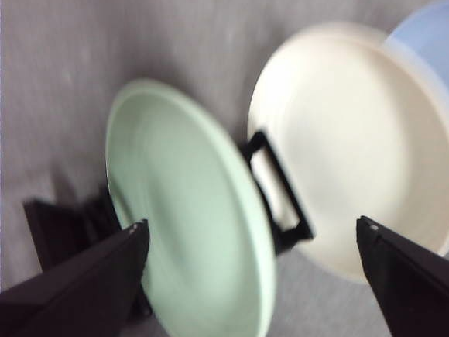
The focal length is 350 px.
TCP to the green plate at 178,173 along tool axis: 11 centimetres
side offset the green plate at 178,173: 5 centimetres left
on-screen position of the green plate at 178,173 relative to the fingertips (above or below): above
